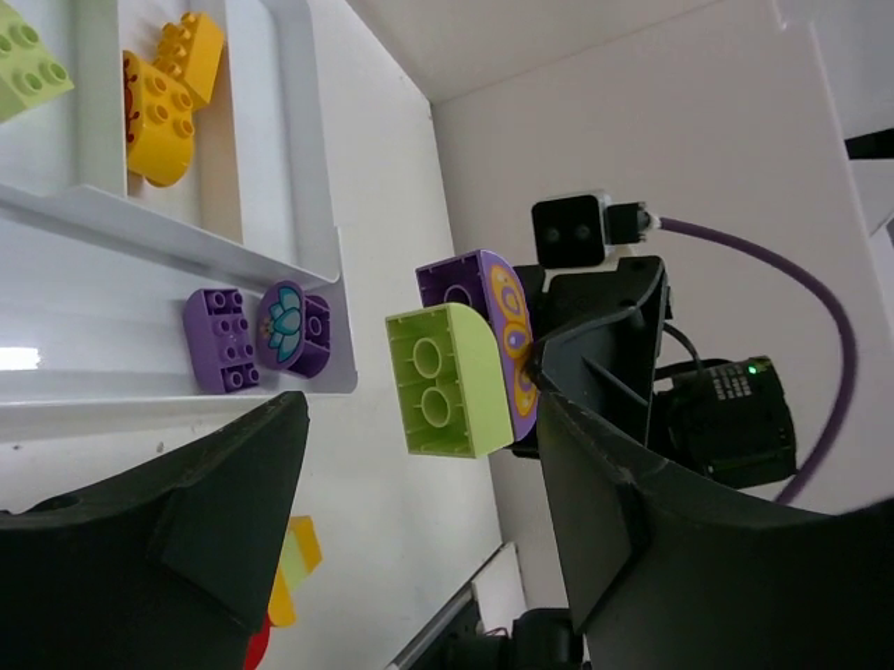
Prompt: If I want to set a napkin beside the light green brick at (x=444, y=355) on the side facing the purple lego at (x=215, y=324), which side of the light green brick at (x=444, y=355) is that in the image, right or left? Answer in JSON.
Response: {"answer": "left"}

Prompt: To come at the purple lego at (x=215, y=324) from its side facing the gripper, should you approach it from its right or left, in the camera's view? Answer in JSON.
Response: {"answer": "right"}

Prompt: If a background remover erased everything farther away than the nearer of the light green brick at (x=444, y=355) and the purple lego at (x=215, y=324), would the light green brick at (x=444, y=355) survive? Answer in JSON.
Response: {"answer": "yes"}

